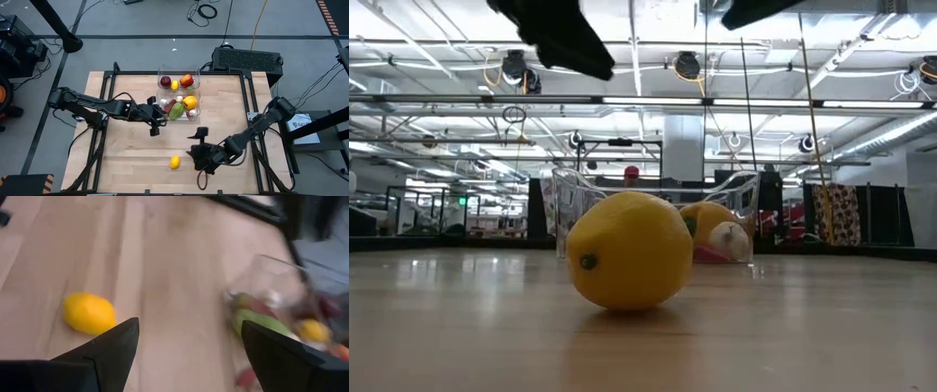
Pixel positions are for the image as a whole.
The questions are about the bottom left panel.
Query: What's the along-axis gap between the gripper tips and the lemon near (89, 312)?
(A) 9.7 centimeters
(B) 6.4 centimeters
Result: A
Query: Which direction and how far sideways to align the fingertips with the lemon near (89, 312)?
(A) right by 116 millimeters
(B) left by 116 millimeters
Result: B
